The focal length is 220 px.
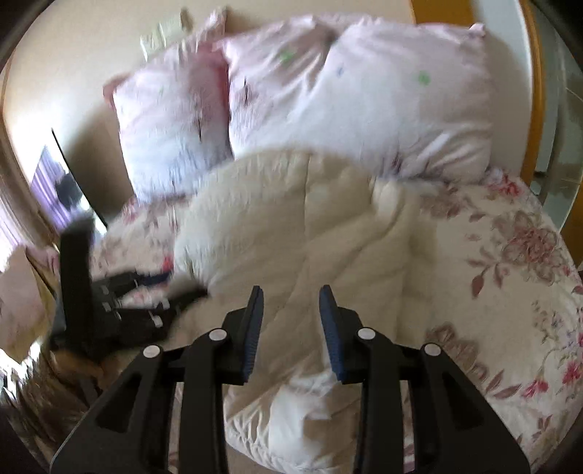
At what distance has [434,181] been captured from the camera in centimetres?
34.5

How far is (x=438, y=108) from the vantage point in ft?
0.788

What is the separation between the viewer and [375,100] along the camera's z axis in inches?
10.54

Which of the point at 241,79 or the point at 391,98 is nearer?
the point at 391,98

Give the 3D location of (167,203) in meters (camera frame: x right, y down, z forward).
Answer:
(-0.340, -0.106, 0.540)

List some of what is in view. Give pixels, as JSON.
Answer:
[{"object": "jacket", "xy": [310, 237]}]

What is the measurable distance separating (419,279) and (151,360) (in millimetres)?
263

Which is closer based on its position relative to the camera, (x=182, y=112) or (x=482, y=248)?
(x=482, y=248)

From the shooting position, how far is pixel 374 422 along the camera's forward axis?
0.137 ft

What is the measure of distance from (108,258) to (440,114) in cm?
80.7

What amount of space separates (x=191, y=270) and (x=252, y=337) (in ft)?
0.489

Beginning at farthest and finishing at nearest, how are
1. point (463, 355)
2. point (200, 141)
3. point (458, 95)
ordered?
point (200, 141)
point (458, 95)
point (463, 355)

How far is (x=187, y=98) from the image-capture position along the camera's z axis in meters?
0.363

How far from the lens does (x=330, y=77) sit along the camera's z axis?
0.923 feet

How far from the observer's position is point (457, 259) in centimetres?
23.6

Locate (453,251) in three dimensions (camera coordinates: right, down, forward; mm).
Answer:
(216, 13, 245)

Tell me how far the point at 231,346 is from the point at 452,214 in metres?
0.356

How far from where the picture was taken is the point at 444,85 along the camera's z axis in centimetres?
21.6
